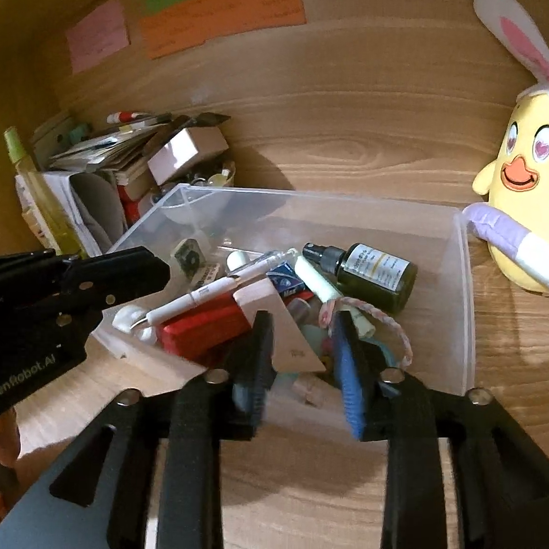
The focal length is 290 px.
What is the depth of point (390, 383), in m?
0.076
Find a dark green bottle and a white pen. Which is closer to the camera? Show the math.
Dark green bottle: at (370, 274), depth ≈ 20.2 cm
White pen: at (243, 274), depth ≈ 22.9 cm
Compare the depths: 20.2 < 22.9
Closer: dark green bottle
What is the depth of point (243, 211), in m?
0.262
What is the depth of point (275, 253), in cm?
25.0
